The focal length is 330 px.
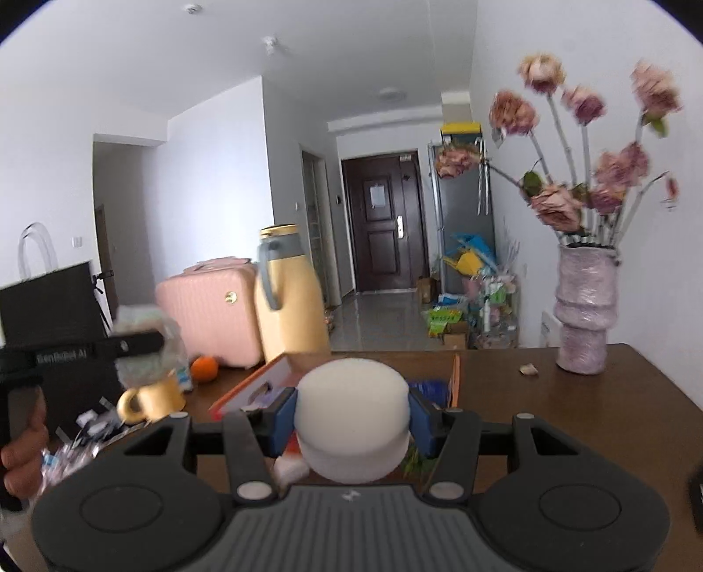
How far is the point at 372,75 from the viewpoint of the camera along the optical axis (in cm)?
276.3

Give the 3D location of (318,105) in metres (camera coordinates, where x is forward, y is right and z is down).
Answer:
(3.530, -0.424, -2.669)

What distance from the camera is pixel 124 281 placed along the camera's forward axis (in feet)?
11.874

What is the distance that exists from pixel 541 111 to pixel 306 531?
1528 millimetres

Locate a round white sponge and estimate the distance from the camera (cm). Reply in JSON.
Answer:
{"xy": [352, 423], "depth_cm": 12.2}

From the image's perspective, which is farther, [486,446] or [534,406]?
[534,406]

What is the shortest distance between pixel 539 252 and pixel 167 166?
3684 mm

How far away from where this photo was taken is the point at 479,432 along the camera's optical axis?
86 millimetres

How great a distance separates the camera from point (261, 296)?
2.039 ft

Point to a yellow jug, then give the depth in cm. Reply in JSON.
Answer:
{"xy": [290, 299], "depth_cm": 60.7}

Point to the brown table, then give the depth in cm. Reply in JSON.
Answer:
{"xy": [549, 396], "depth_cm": 46.5}

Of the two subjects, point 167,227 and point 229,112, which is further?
point 167,227

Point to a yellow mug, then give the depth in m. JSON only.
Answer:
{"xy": [152, 398], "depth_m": 0.512}

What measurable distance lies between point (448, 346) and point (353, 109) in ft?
11.362

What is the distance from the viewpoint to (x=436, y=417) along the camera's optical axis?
10.2cm

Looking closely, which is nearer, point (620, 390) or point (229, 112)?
point (620, 390)

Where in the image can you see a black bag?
(48,308)

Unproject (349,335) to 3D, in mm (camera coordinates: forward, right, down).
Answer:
(3378, -31, 201)

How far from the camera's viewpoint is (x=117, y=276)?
11.907 feet

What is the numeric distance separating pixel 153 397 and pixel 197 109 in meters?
3.513

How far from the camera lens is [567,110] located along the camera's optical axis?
76.0cm

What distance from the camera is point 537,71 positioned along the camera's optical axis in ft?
1.040

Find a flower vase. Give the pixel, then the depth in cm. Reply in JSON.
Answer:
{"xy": [582, 313], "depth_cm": 47.7}
